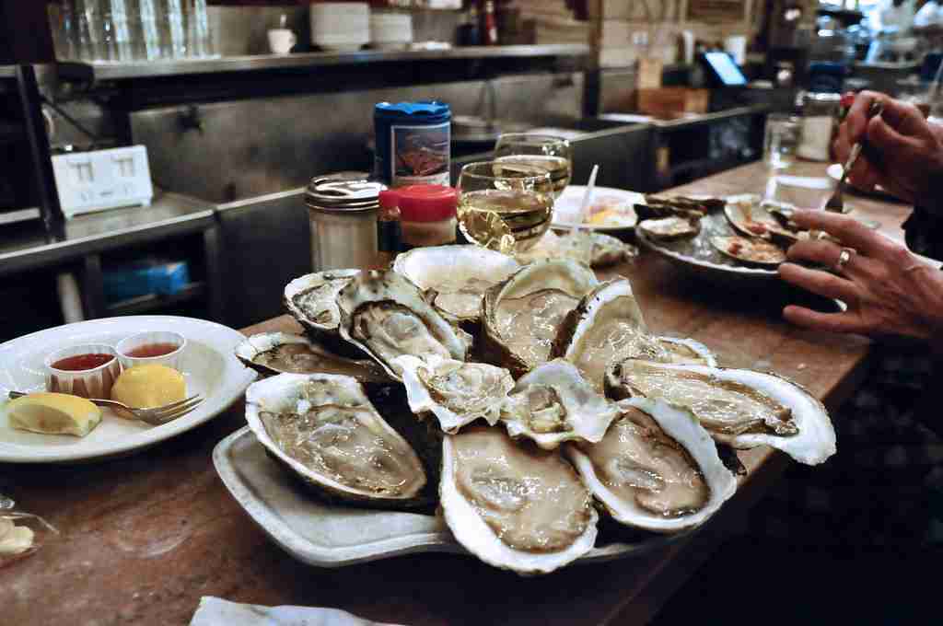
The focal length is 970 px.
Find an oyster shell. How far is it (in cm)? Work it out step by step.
Pixel: (734, 404)
Opposite edges: (610, 368), (833, 434)
Size in the image = sqrt((833 - 610)^2 + (434 - 368)^2) = 233 px
Actual size ≈ 15.0 cm
Distance from the camera = focal length * actual size / size in the image = 970 * 15.0 / 233 = 62.4 cm
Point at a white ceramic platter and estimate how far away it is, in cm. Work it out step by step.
Pixel: (342, 521)
Opposite edges: (225, 483), (684, 537)
Size in the image = sqrt((684 - 225)^2 + (537 - 483)^2) = 462 px
Actual size ≈ 25.2 cm
Distance from the camera = focal length * actual size / size in the image = 970 * 25.2 / 462 = 52.9 cm
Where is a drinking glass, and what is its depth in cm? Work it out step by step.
Pixel: (505, 204)
Opposite edges: (459, 197), (552, 211)
Size in the image = sqrt((552 - 459)^2 + (211 - 197)^2) = 94 px
Actual size ≈ 8.4 cm
Distance from the camera = focal length * actual size / size in the image = 970 * 8.4 / 94 = 86.7 cm
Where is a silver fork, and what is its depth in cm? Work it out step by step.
Pixel: (145, 414)
Opposite edges: (10, 399), (192, 410)
Size in the image = sqrt((192 - 10)^2 + (410 - 399)^2) = 182 px
Actual size ≈ 12.3 cm
Distance from the camera = focal length * actual size / size in the image = 970 * 12.3 / 182 = 65.6 cm
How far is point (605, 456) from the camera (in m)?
0.573
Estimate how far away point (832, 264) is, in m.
0.874
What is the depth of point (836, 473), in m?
1.270
